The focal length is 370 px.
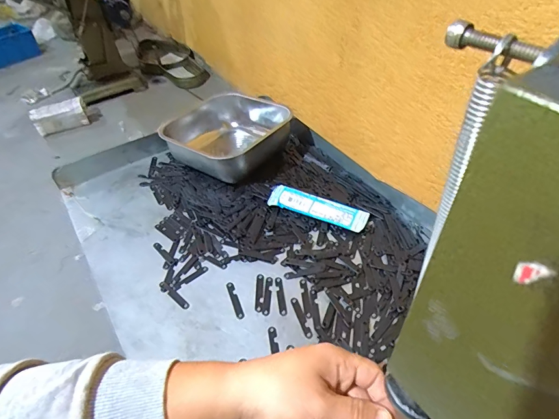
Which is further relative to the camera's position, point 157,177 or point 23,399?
point 157,177

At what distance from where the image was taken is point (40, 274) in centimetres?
148.9

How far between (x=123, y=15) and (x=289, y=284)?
2.296m

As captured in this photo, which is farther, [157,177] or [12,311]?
[12,311]

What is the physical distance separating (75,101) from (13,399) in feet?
7.364

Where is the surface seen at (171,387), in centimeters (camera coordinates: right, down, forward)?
(-7.9, 13.0, 26.9)

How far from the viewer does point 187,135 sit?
0.632 metres

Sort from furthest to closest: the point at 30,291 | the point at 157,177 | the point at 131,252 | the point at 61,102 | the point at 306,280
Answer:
the point at 61,102 > the point at 30,291 > the point at 157,177 > the point at 131,252 > the point at 306,280

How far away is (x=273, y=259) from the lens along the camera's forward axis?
1.556 feet

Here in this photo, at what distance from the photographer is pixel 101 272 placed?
47.1 cm

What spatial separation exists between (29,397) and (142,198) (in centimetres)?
35.7

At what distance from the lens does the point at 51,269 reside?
150.7cm

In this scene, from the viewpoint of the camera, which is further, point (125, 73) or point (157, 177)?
point (125, 73)

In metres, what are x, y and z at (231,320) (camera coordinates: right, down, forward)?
(-0.055, 0.126, 0.417)

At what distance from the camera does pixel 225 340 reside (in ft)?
1.306

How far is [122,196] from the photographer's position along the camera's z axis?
1.903 feet

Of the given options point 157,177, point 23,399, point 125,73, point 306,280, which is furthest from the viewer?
point 125,73

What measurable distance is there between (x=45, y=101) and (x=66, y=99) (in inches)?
5.77

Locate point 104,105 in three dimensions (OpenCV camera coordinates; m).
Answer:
(-1.065, -0.630, 2.253)

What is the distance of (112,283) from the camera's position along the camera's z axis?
0.459 meters

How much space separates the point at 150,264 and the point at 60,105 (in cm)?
202.6

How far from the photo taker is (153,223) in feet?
1.751

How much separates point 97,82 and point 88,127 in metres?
0.345
